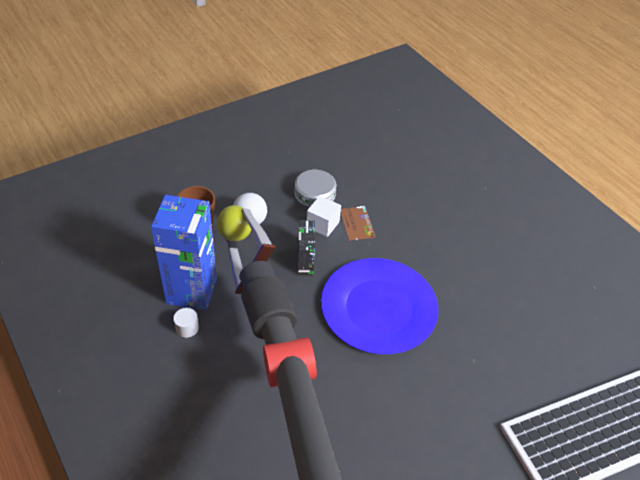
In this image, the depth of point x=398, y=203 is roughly 1.39 m.
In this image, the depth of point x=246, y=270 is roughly 1.10 m.
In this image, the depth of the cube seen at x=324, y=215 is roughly 1.29 m.
